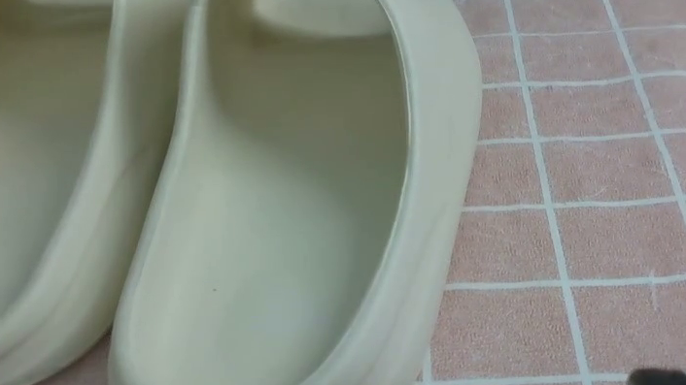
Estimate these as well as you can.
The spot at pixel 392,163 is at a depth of 33.9cm.
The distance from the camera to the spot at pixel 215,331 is 30.8cm.
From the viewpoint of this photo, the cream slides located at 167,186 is 32.2cm away.
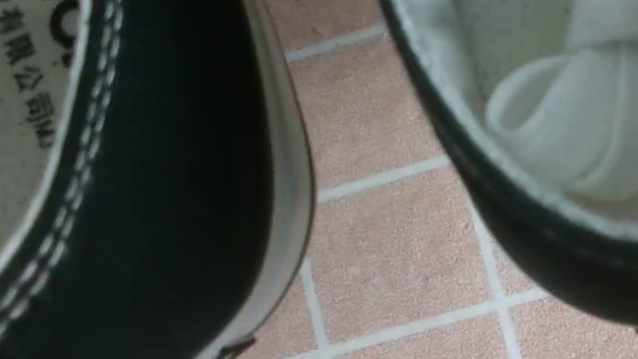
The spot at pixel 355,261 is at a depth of 24.4cm.
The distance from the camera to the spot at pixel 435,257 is 23.8cm.
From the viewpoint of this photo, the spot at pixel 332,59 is 25.2cm away.
